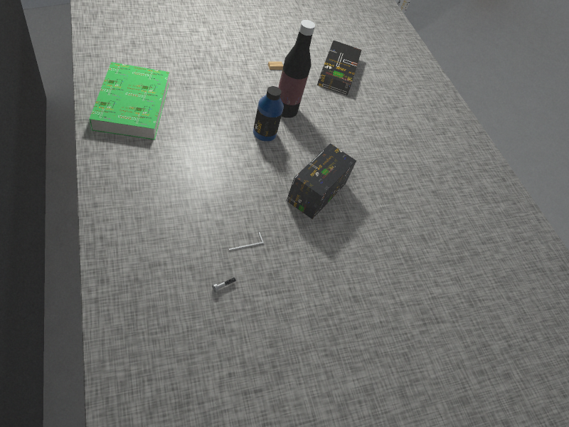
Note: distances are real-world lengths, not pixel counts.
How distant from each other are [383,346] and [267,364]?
0.692 feet

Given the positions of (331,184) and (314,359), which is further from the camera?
(331,184)

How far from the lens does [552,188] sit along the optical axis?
7.525ft

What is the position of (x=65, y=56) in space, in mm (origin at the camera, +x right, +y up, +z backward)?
(-1021, 730, -2157)

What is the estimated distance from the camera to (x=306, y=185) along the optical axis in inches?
35.44

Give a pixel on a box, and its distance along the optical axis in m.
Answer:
(320, 181), 0.914 m

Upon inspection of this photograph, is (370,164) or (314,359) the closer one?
(314,359)

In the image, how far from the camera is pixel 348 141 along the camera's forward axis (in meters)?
1.113

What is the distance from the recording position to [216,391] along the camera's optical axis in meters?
0.717

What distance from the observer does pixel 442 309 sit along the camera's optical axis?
2.907 ft

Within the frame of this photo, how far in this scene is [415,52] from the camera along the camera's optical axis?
140.9cm

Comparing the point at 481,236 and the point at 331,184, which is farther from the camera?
the point at 481,236

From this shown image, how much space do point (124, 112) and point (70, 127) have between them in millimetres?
1095

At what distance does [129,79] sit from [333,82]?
19.68 inches

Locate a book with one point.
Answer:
[130,101]

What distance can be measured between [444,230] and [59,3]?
7.593 ft

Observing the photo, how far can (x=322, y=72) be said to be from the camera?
1196mm

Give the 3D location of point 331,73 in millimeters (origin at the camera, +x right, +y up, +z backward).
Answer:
(121, 362, -1201)

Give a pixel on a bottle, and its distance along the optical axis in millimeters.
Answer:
(296, 70), 1011 millimeters

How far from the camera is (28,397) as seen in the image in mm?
1150

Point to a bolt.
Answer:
(222, 285)
